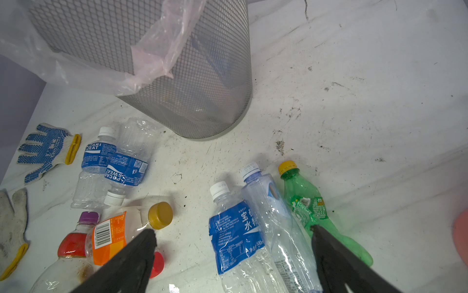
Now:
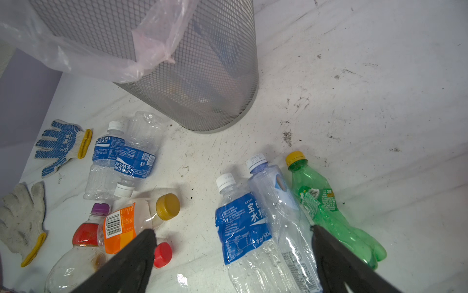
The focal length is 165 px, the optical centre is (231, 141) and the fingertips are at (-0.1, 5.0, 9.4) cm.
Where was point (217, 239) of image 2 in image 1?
[210, 248]
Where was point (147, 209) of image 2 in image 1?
[139, 218]
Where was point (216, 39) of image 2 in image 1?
[212, 53]
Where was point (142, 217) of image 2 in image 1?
[133, 226]
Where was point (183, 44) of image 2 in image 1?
[181, 59]
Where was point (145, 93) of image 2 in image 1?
[140, 102]
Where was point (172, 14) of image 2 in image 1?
[172, 32]
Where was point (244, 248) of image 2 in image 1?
[237, 257]
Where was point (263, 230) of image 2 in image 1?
[256, 239]
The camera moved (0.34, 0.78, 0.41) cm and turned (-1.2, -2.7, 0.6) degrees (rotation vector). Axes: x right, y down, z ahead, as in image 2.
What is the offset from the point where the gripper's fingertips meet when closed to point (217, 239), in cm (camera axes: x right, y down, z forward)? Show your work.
Match in image 1: (210, 248)
Lens distortion: small
Without the rotation = (210, 248) rotated by (1.2, 2.7, -0.6) degrees = (219, 243)
Disparity in y = 243 − 239 = 4 px, too small to triangulate
Depth by eye ≈ 28.2 cm
Right of the camera ≈ -2.4 cm
Down from the camera ≈ 15.7 cm
From the fingertips = (right, down, depth) − fingertips = (-2.4, 15.7, 28.2) − (-0.1, 5.0, 9.4) = (-2.3, 10.7, 18.8) cm
If I closed now, would that point be between the fingertips? no
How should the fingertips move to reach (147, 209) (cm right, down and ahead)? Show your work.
Match in image 1: (139, 218)
Lens distortion: small
Without the rotation = (139, 218) rotated by (1.2, 2.7, -0.6) degrees = (150, 213)
Disparity in y = 213 − 209 = 4 px, too small to triangulate
Depth by eye ≈ 29.6 cm
Right of the camera ≈ -15.1 cm
Down from the camera ≈ 11.4 cm
From the fingertips = (right, down, depth) − fingertips = (-15.1, 11.4, 29.6) − (-0.1, 5.0, 9.4) = (-15.0, 6.4, 20.2) cm
If I closed now, would that point be between the fingertips? no
